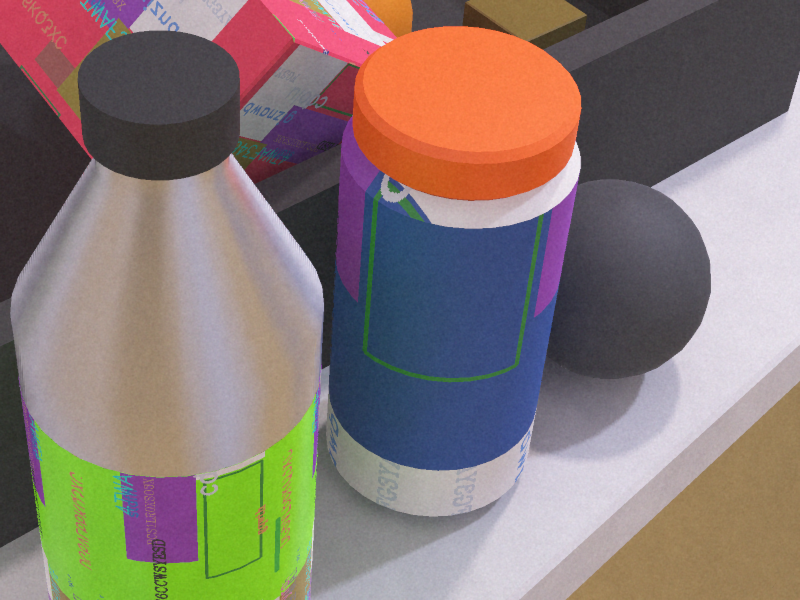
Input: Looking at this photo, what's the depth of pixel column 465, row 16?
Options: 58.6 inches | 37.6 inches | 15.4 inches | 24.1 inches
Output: 24.1 inches
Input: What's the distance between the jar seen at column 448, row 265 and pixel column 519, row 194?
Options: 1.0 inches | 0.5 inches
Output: 1.0 inches
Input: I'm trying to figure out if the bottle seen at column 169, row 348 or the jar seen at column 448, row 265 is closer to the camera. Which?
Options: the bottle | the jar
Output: the bottle
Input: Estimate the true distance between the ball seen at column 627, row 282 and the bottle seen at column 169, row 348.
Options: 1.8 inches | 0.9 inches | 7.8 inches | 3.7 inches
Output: 7.8 inches
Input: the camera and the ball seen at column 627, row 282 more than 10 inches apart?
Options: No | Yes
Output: Yes
